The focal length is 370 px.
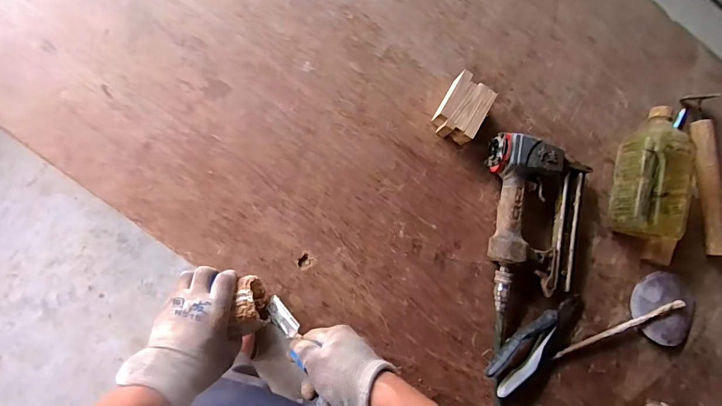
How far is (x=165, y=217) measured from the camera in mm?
520

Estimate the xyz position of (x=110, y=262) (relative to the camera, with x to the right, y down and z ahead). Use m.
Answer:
(-0.799, 0.190, 1.191)

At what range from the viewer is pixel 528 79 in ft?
2.028

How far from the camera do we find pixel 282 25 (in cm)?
57.0

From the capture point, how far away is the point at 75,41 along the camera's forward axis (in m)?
0.528

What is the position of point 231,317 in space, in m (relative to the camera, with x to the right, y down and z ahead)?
(-0.159, 0.141, 0.459)

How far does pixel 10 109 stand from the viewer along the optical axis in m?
0.505

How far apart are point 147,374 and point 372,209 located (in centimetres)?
34.2

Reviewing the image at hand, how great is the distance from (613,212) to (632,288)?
0.443 feet

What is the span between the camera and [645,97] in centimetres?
63.8

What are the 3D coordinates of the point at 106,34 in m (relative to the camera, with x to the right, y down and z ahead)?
(-0.365, -0.241, 0.535)

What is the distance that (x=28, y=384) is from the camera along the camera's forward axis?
1113mm

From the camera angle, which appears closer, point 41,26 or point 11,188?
point 41,26

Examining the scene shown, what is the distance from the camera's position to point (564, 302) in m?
0.581

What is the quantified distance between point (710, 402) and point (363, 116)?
719 mm

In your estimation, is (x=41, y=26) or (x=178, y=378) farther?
(x=41, y=26)

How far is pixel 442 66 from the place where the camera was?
23.59 inches

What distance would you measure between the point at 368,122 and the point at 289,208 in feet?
0.588

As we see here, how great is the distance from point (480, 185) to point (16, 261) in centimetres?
136.9

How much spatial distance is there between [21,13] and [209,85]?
0.877 feet

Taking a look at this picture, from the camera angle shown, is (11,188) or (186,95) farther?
(11,188)

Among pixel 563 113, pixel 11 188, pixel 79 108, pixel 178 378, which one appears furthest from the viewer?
pixel 11 188

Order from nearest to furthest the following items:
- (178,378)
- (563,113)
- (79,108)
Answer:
(178,378)
(79,108)
(563,113)
